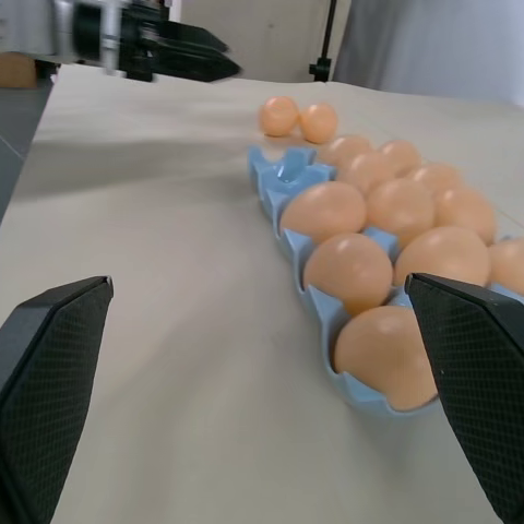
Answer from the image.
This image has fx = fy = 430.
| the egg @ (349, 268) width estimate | 3.9 cm |
